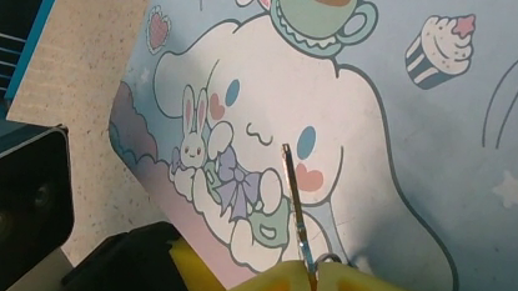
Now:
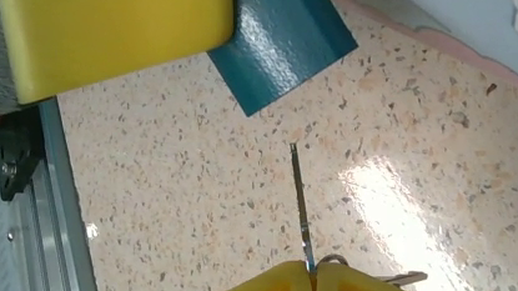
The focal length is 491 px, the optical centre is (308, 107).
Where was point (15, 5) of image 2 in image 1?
out of view
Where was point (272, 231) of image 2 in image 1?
out of view
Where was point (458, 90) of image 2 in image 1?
out of view
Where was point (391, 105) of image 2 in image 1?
out of view
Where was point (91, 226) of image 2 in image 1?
out of view
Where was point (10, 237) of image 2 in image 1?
out of view
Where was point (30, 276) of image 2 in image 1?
out of view
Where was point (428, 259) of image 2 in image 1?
out of view
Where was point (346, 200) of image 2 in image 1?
out of view
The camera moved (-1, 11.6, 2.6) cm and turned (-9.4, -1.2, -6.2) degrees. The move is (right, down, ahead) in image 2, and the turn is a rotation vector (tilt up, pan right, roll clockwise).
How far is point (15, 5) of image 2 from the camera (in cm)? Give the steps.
Same point in image 1: out of view, so can't triangulate
Depth by eye ≈ 7.4 cm
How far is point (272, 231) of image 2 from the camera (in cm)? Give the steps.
Same point in image 1: out of view, so can't triangulate
Depth by eye ≈ 18.6 cm
